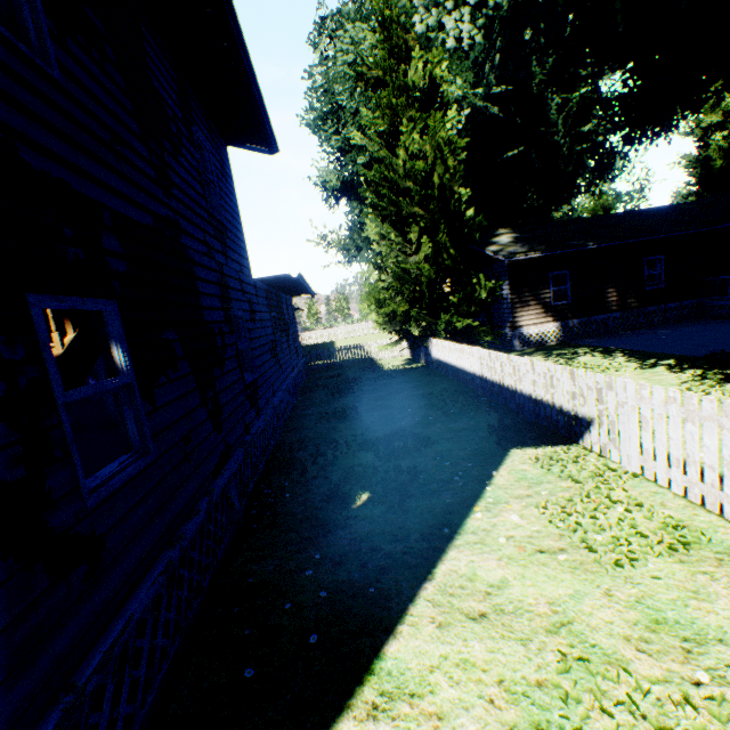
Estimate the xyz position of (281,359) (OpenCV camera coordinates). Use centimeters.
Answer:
(-293, -18, 1276)

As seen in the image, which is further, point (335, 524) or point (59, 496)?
point (335, 524)

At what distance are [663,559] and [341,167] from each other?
5032 centimetres

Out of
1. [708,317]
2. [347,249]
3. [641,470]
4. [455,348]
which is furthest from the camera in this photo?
[347,249]

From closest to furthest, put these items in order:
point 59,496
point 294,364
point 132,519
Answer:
point 59,496
point 132,519
point 294,364

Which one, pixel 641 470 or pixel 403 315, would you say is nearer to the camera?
pixel 641 470

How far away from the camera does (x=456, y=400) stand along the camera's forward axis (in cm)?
1096

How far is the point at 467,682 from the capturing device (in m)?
2.98

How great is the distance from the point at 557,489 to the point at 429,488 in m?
1.94

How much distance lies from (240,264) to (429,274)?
857 centimetres

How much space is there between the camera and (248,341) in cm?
844

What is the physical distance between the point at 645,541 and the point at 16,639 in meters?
5.63

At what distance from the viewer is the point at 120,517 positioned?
3057mm

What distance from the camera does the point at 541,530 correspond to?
467 centimetres

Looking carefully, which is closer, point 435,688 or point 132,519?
point 435,688

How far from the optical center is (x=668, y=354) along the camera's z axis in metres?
12.7

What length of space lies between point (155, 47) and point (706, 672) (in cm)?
985

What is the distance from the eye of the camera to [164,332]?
14.5 ft

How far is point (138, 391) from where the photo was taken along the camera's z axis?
11.9ft

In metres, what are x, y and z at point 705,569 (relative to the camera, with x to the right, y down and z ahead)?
(3.45, 2.07, 3.70)

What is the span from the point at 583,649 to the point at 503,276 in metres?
17.4

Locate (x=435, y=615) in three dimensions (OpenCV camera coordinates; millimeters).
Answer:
(705, 2516, 3668)

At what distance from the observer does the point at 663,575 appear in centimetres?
371
